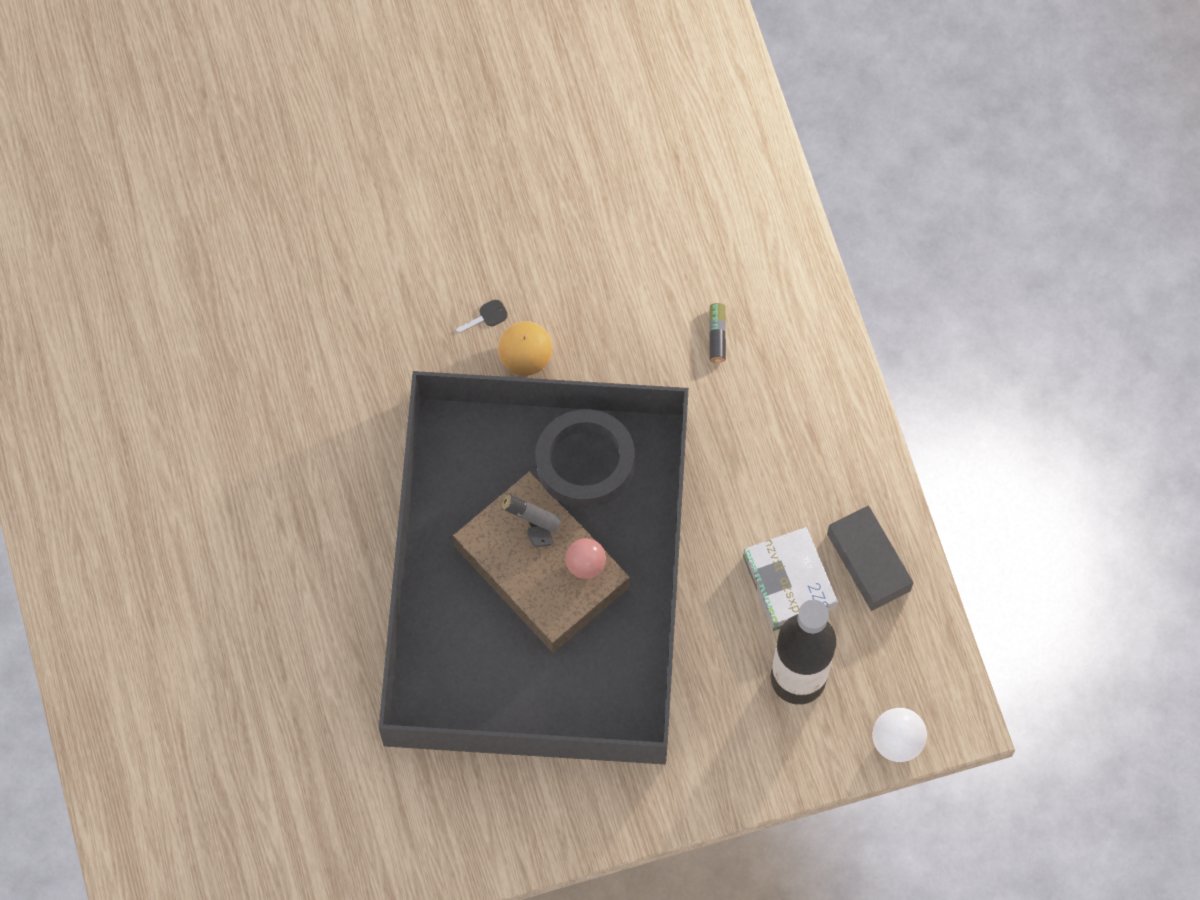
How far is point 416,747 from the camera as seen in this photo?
3.027m

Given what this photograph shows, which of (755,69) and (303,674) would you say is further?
(755,69)

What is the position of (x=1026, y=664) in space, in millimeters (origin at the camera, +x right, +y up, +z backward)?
(585, -294, -3925)

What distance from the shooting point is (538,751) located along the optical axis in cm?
300.9

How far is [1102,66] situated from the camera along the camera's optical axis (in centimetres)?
424.6

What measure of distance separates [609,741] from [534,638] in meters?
0.171

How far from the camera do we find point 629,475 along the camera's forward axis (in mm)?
3070

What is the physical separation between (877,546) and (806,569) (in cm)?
8.1

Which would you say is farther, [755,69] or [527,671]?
[755,69]

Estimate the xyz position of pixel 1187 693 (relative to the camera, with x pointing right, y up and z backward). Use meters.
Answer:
(0.804, -0.333, -3.911)

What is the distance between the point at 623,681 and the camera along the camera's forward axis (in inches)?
120.25

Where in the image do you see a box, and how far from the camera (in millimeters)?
[788,575], 3069 millimeters

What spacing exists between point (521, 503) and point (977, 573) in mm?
1123

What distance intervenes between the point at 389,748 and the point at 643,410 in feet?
1.533

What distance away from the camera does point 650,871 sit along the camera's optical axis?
3825 millimetres

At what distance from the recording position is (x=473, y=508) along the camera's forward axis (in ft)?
10.244

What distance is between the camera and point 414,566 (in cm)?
309.9
